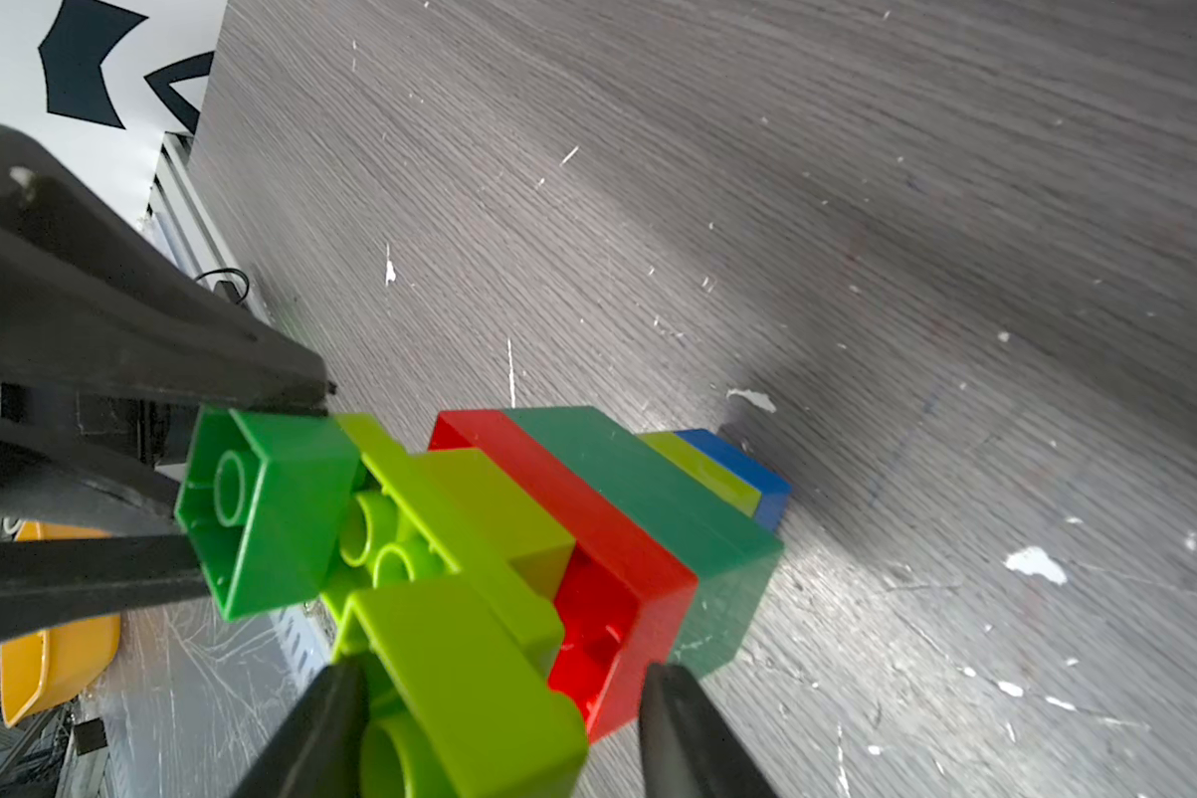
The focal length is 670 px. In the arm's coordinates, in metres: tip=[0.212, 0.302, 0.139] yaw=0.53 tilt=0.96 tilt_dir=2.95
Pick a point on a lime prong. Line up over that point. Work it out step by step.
Lime prong: pixel (467, 705)
Spot straight below the gripper: (645, 644)
Error right in the image ≈ 0.006 m, ignoring height (the point only appears left of the landing spot because of the viewpoint)
Error up in the image ≈ 0.005 m, ignoring height (the point only appears below the landing spot because of the viewpoint)
Image right, in the arm's axes = (cos(yaw), sin(yaw)) = (cos(0.53), sin(0.53)) = (0.863, 0.506)
Image up, in the arm's axes = (-sin(yaw), cos(yaw)) = (-0.506, 0.863)
Move = error right · image right + error up · image up = 0.006 · (0.863, 0.506) + 0.005 · (-0.506, 0.863) = (0.003, 0.007) m
Target = tip + move = (0.212, 0.302) + (0.003, 0.007) = (0.215, 0.309) m
Length of the move = √(0.003² + 0.007²) = 0.008 m
Already lined up (within 0.02 m)? 0.008 < 0.02, so yes
